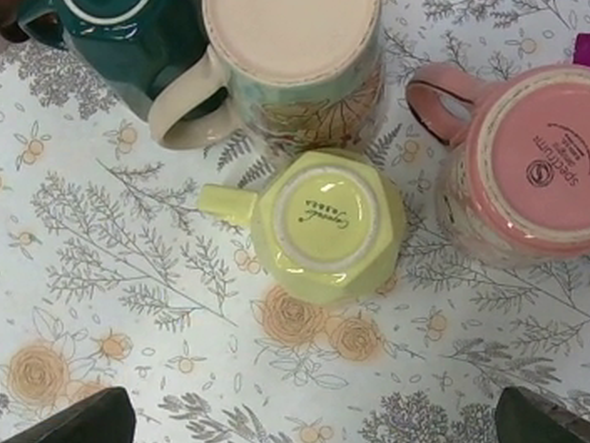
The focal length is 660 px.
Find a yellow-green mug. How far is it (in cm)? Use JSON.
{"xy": [323, 223], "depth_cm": 30.0}
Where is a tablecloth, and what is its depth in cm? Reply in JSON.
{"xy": [194, 412], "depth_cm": 41.6}
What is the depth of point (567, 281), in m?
0.401
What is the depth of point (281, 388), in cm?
41.3
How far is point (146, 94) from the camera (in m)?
0.350
